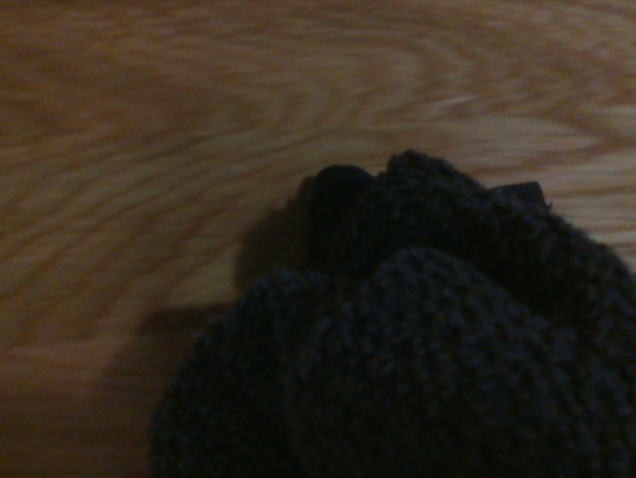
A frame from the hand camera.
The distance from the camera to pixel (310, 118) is 20.6 centimetres.
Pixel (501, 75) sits 21.7 centimetres from the camera.
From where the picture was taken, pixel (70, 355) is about 18.4 centimetres away.
